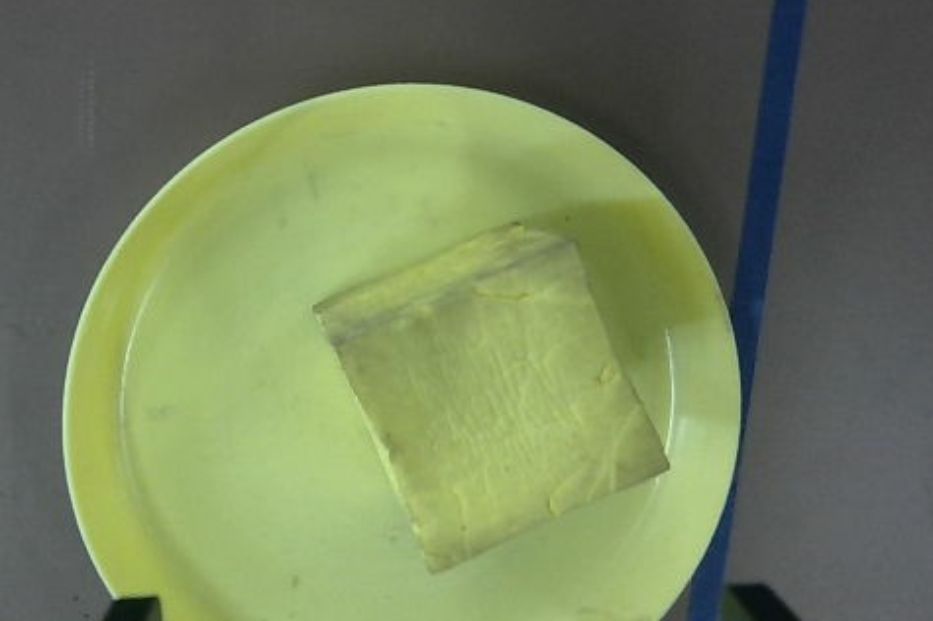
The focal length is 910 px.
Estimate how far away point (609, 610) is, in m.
0.268
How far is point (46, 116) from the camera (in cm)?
24.4
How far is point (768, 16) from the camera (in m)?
0.257
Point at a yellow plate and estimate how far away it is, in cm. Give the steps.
Pixel: (228, 484)
Opposite edges: (65, 413), (737, 413)
Size in the image = 737 − 65 = 672 px
Actual size ≈ 18.7 cm
Distance = focal length × actual size / size in the image = 910 × 18.7 / 672 = 25.3 cm
